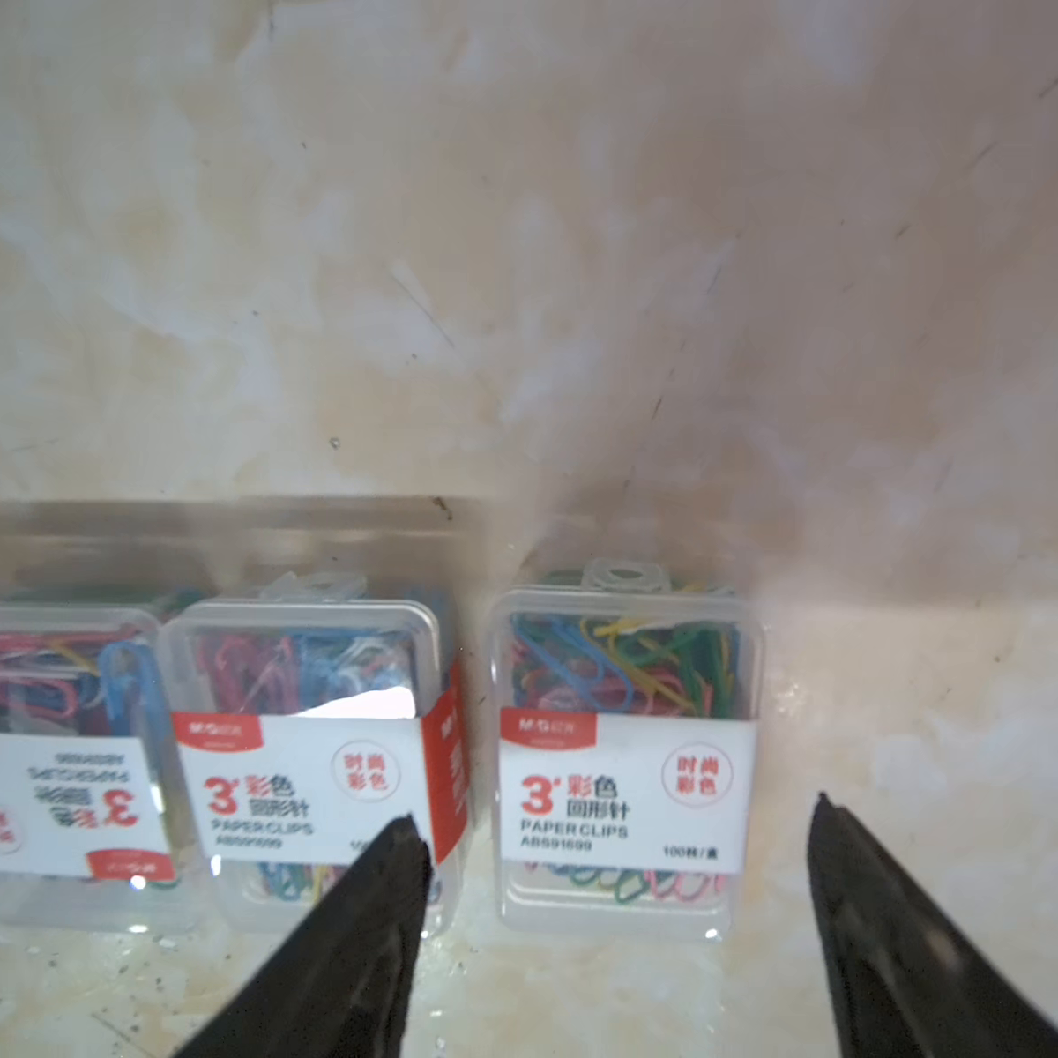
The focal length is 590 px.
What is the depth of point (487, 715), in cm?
14.0
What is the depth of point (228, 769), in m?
0.12
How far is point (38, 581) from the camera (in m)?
0.14
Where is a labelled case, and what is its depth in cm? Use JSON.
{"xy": [622, 659], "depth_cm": 11.0}
